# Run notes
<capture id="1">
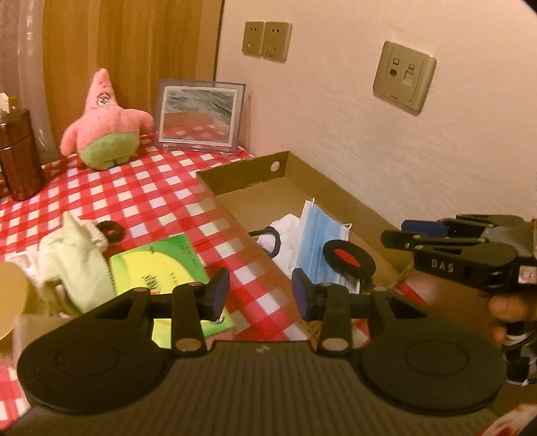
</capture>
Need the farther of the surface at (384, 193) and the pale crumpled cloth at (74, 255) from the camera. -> surface at (384, 193)
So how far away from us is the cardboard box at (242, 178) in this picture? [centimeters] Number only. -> 48.1
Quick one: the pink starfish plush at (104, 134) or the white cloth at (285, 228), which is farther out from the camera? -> pink starfish plush
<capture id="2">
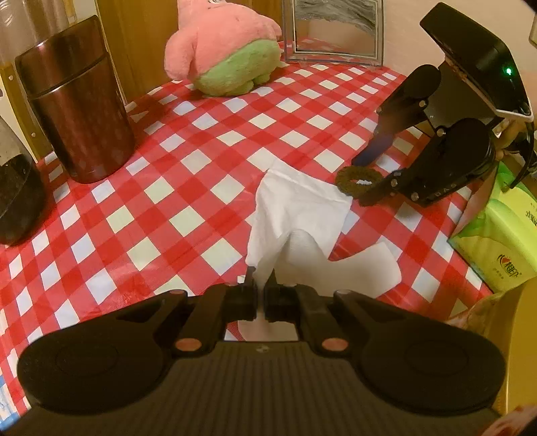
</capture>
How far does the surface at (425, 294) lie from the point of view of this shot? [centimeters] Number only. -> 18.6
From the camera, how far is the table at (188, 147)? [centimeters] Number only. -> 29.1
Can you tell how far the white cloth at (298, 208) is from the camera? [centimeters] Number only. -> 23.4
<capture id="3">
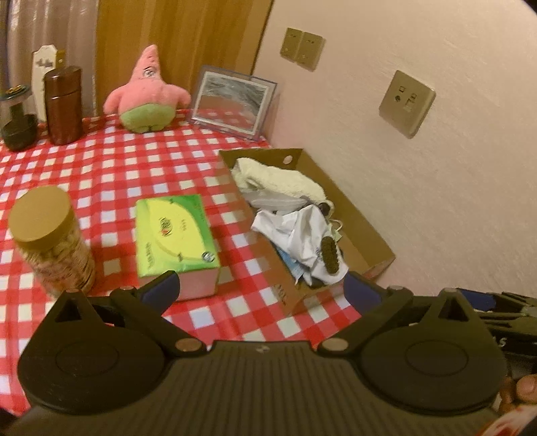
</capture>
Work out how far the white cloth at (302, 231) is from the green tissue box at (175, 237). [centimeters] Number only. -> 17.7
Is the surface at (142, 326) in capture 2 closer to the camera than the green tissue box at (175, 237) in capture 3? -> yes
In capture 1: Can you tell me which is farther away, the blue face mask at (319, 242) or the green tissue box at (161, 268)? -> blue face mask
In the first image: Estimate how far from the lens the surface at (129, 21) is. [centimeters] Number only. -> 42.2
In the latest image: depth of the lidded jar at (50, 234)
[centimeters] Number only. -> 19.2
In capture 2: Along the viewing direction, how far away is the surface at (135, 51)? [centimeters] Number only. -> 31.0
